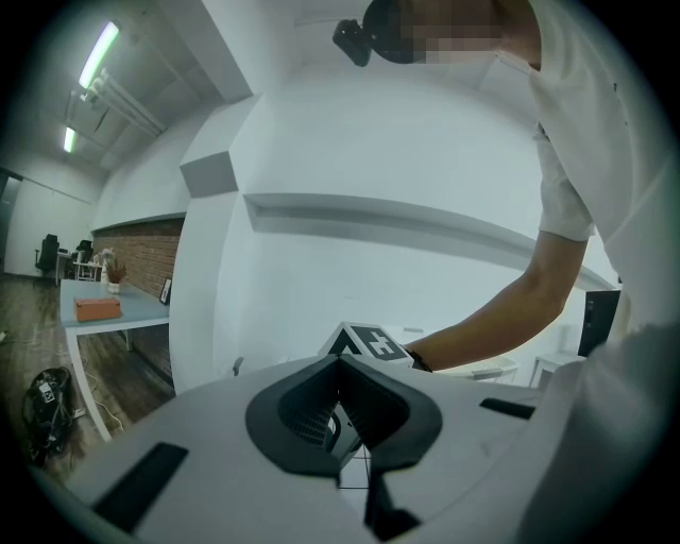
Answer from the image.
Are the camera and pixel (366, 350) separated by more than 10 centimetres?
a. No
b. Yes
b
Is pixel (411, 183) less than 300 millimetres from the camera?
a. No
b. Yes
a
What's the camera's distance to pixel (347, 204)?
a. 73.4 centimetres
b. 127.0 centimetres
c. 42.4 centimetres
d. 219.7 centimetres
a
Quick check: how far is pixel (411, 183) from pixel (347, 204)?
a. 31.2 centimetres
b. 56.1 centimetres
a
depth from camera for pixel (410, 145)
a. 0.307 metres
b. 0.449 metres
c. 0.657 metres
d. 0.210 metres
c
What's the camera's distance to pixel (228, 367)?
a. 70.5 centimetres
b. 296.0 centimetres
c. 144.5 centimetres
a
